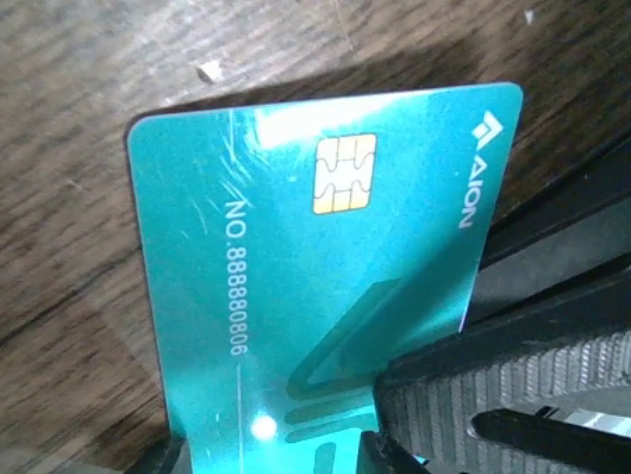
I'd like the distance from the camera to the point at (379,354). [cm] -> 9.9
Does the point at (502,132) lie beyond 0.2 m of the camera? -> No
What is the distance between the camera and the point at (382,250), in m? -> 0.086
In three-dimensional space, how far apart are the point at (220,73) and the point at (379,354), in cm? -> 5.7
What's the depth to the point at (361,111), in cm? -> 7.3
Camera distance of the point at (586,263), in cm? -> 9.9
